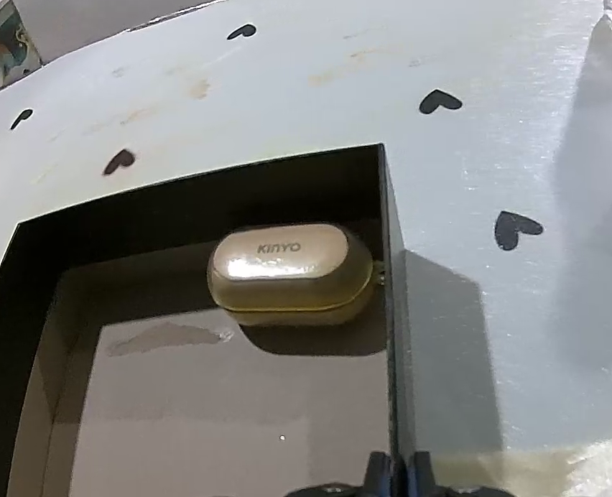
(1) Please tell me whether the KINYO earbud case at (291, 274) or point (105, 306) is farther from the camera.
Solution: point (105, 306)
(2) Please tell me whether point (550, 370) or point (154, 225) is farther from the camera.
Solution: point (154, 225)
(3) Please tell me whether point (233, 382) or point (271, 72) is farther from the camera.
Solution: point (271, 72)
